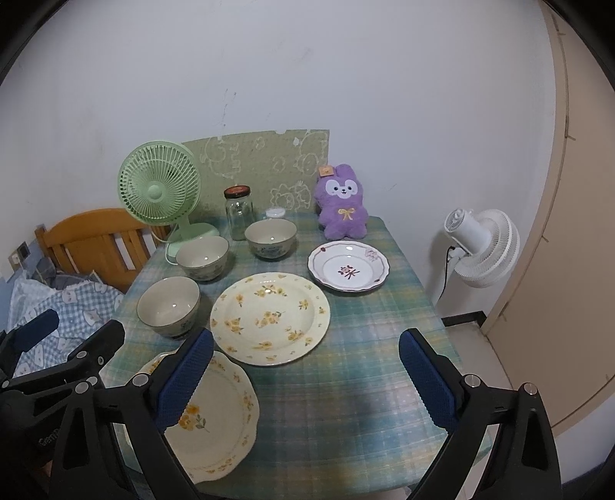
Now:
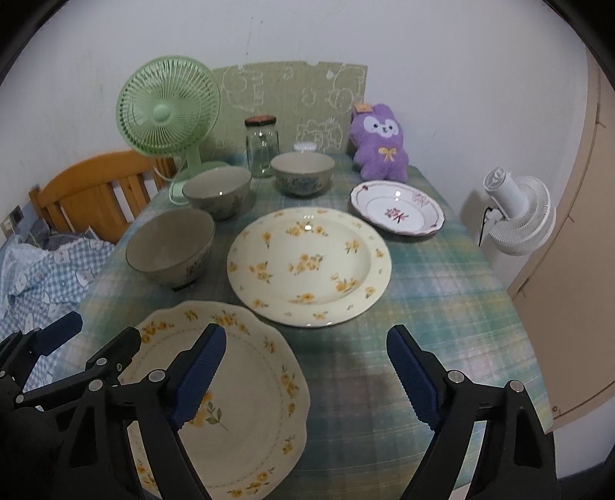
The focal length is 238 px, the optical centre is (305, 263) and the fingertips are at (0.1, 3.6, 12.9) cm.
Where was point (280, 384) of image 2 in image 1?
[243, 402]
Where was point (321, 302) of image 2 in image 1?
[275, 348]
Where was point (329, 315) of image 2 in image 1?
[277, 358]
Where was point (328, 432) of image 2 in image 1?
[276, 437]
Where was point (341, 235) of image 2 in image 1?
[296, 295]
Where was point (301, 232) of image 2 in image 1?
[266, 293]
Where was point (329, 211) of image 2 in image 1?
[288, 275]
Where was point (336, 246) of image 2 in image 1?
[292, 304]
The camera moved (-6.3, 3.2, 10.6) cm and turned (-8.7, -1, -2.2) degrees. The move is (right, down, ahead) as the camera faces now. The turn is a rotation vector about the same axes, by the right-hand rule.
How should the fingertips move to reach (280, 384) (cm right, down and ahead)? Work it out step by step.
Match in image 1: (243, 402)
Lens distortion: too large to triangulate
Depth ≈ 19.0 cm
Right of the camera ≈ -2.2 cm
Down from the camera ≈ 10.7 cm
From the fingertips = (right, down, depth) - fingertips = (-2.2, 10.7, 19.0) - (0.1, 3.6, 12.9) = (-2.3, 7.1, 6.1) cm
If I closed now, would that point be between the fingertips? no
